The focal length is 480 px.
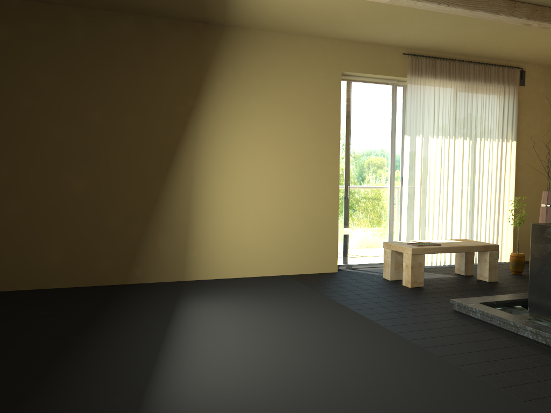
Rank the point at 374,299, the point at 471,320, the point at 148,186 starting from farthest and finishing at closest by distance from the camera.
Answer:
the point at 148,186, the point at 374,299, the point at 471,320

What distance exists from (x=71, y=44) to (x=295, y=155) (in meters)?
2.49

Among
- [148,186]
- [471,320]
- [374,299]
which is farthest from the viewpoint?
[148,186]

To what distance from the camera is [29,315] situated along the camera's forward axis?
11.9 feet

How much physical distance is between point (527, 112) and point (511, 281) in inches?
101

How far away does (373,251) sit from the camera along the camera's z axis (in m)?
5.89

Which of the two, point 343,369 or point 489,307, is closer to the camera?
point 343,369

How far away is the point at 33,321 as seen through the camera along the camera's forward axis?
3491mm

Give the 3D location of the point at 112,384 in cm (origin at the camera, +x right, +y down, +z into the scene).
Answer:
(-83, 95, 244)

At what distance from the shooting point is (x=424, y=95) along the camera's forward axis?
19.0 ft

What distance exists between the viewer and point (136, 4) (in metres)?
4.39

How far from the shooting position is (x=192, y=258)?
4966mm

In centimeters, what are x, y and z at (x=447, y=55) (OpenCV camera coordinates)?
(215, -179, 594)

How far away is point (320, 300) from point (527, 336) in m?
1.62

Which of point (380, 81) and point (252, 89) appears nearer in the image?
point (252, 89)

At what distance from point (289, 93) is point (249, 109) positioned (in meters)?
0.50

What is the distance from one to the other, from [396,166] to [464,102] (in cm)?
118

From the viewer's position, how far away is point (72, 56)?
4498mm

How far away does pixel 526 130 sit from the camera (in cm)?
642

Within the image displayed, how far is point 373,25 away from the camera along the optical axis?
4895 millimetres

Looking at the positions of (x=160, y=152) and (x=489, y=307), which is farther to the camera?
(x=160, y=152)

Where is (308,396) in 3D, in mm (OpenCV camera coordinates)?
(159, 968, 2338)

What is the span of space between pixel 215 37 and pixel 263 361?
11.3 ft
